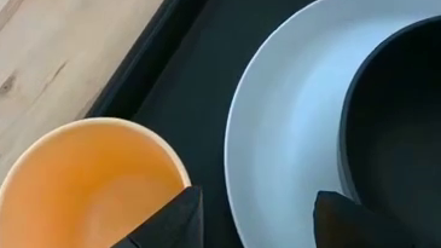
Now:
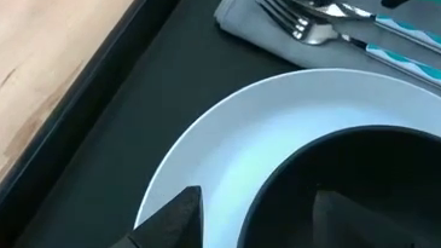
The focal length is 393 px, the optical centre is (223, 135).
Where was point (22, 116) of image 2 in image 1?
[75, 108]
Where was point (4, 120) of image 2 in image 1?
[58, 111]
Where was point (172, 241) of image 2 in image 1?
on the gripper
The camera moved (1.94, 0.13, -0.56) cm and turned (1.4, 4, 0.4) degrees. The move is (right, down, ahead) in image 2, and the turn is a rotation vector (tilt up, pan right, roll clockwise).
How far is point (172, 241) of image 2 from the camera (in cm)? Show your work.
Same point in image 1: it moves with the camera, so can't triangulate
Depth ~ 7.2 cm
